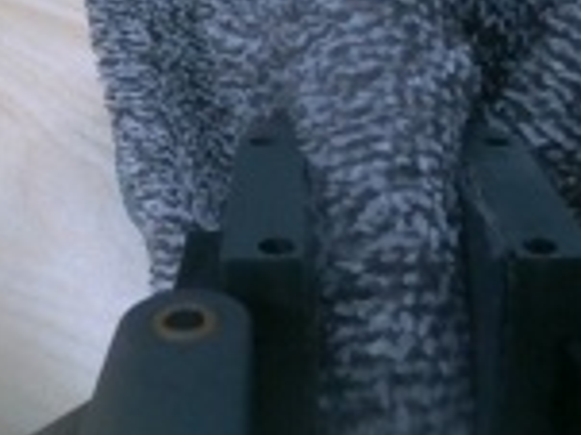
| the point at column 86, row 221 observed depth | 18 centimeters |
| the point at column 101, row 302-the point at column 240, row 225 closer to camera | the point at column 240, row 225 |
| depth diff the point at column 167, row 44 - the point at column 198, row 309 | 6 centimeters |
| distance from camera to the point at column 421, row 28 | 9 centimeters |
| the point at column 167, row 44 ↔ the point at column 198, row 309 distance | 8 centimeters |
| distance from the point at column 240, row 225 to the point at column 86, row 221 | 11 centimeters |
| the point at column 202, row 55 camera distance | 13 centimeters |
| point-to-point distance the point at column 421, row 28–the point at column 101, row 302 | 10 centimeters |
